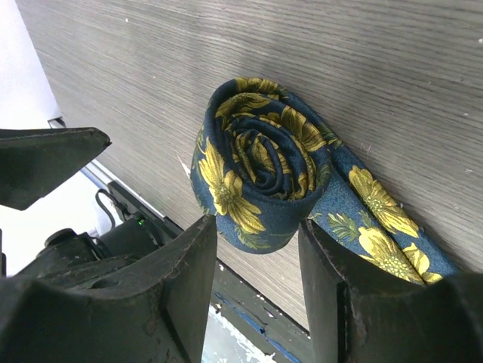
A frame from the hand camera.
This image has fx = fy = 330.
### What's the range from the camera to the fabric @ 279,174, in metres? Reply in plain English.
0.148 m, roughly.

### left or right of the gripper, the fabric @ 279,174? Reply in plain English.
The fabric @ 279,174? right.

